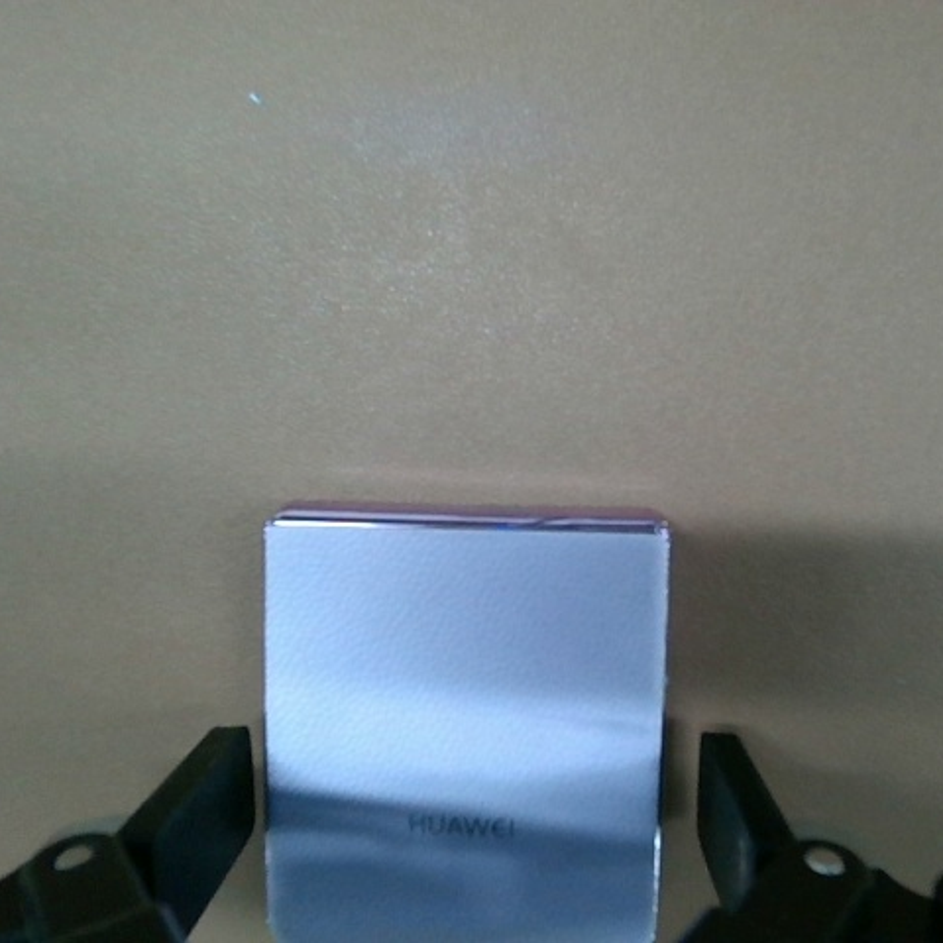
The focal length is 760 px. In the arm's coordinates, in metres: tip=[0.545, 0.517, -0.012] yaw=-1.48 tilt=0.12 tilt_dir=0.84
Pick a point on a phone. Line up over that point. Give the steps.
Phone: pixel (466, 723)
Going straight down, the gripper lands at: (483, 751)
Error right in the image ~ 0.000 m
Error up in the image ~ 0.014 m
Image right, in the arm's axes = (cos(yaw), sin(yaw)) = (cos(-1.48), sin(-1.48)) = (0.091, -0.996)
Image up, in the arm's axes = (-sin(yaw), cos(yaw)) = (0.996, 0.091)
Move = error right * image right + error up * image up = 0.000 * (0.091, -0.996) + 0.014 * (0.996, 0.091) = (0.014, 0.001) m
Goal = tip + move = (0.545, 0.517) + (0.014, 0.001) = (0.559, 0.518) m
Length of the move = sqrt(0.014**2 + 0.001**2) = 0.014 m
Already lined up (within 0.02 m)? 0.014 < 0.02, so yes
